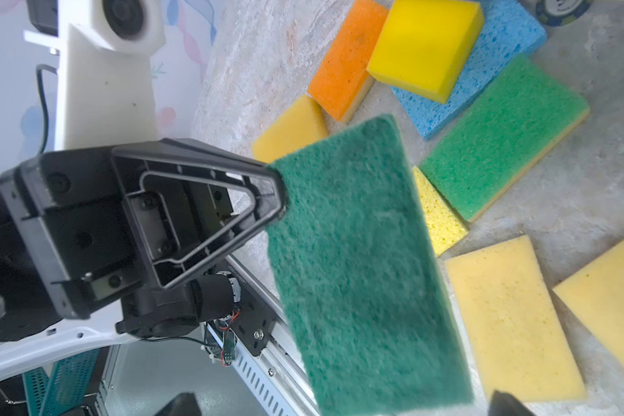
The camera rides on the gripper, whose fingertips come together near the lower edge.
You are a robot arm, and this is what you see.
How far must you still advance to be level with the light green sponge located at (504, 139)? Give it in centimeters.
19.8 cm more.

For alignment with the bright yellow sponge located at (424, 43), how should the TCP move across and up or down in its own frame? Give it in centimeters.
Move 7.6 cm right and 10.6 cm up.

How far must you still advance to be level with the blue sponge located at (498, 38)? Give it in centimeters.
24.5 cm more.

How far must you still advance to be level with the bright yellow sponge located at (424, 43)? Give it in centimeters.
25.7 cm more.

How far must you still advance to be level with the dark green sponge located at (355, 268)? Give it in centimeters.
4.8 cm more.

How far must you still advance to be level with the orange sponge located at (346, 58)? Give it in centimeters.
33.5 cm more.

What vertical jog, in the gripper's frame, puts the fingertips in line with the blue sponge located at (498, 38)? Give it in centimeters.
Move the gripper 10.8 cm up.

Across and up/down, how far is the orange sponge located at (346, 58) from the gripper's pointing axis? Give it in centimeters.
It's 0.7 cm right and 9.6 cm up.

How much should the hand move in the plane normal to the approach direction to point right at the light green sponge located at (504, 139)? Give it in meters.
Move 0.136 m right and 0.038 m up.

